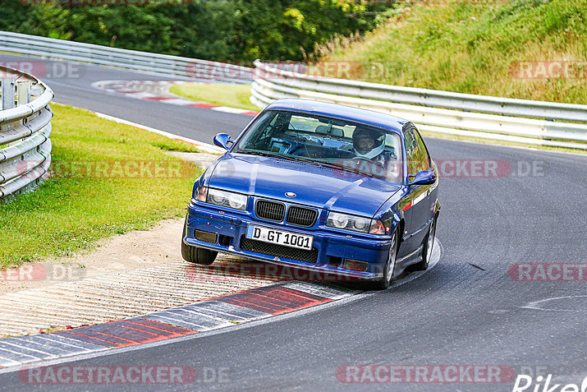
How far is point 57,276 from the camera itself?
16249 mm

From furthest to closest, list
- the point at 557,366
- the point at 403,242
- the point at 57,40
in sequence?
1. the point at 57,40
2. the point at 403,242
3. the point at 557,366

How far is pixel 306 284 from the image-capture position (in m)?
16.8

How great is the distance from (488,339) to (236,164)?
15.0ft

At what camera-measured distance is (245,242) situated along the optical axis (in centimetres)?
1653

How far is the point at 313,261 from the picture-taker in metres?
16.3

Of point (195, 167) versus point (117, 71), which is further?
point (117, 71)

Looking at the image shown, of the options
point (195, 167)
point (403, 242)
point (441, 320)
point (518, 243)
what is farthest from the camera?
point (195, 167)

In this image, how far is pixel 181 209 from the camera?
2362 centimetres

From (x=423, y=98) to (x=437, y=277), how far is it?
28.2 meters

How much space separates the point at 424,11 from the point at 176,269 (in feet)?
170

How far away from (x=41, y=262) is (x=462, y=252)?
6000 millimetres

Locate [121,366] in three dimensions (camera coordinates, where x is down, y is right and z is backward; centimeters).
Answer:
(106, -107, -1159)

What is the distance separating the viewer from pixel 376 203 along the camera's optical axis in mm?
16596

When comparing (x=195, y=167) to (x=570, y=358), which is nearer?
(x=570, y=358)

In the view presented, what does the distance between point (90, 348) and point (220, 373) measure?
48.6 inches

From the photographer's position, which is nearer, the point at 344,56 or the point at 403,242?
the point at 403,242

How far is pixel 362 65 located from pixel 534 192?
32.1m

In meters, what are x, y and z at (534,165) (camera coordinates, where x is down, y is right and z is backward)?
(-0.58, 4.63, -35.82)

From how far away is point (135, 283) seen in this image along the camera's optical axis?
16.1 m

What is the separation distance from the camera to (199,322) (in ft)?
45.7

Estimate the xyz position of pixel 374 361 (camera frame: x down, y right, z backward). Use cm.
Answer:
(109, 54, -1233)

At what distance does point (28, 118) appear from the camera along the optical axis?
76.7 ft
